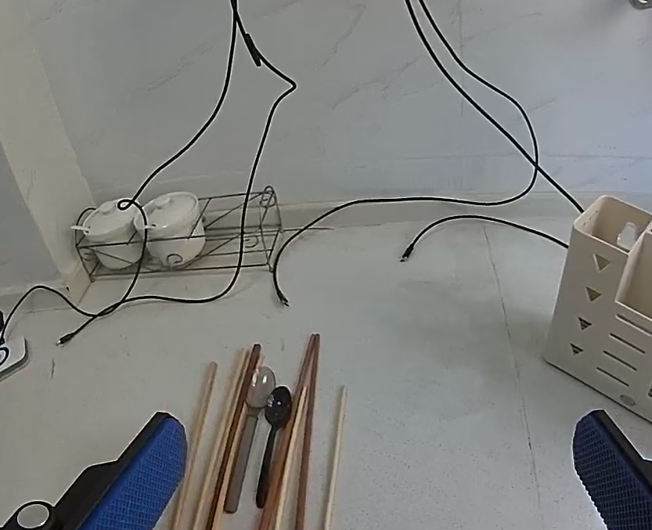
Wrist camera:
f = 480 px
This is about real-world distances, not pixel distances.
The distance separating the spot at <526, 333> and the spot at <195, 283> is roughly 437 mm.
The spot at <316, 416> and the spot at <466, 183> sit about 391 mm from each other.
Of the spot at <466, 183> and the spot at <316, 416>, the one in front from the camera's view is the spot at <316, 416>.
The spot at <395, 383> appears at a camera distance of 474 mm.
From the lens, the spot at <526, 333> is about 493 mm away.
